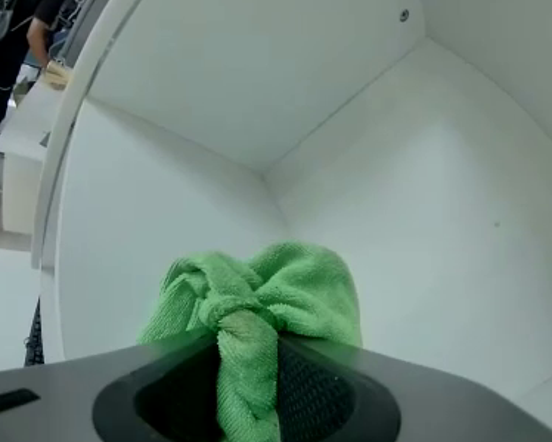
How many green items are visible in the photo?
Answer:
One green item.
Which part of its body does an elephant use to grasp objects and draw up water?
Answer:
Its trunk.
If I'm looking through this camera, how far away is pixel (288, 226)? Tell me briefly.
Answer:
294 mm.
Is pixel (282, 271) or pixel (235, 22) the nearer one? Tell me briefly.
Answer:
I'd say pixel (282, 271).
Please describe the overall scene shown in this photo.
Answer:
A gripper holds a knotted piece of fabric in front of the plain white interior of what appears to be a cabinet or shelf compartment. At the upper left, beyond the edge of the white panels, part of a person in dark clothing can be seen.
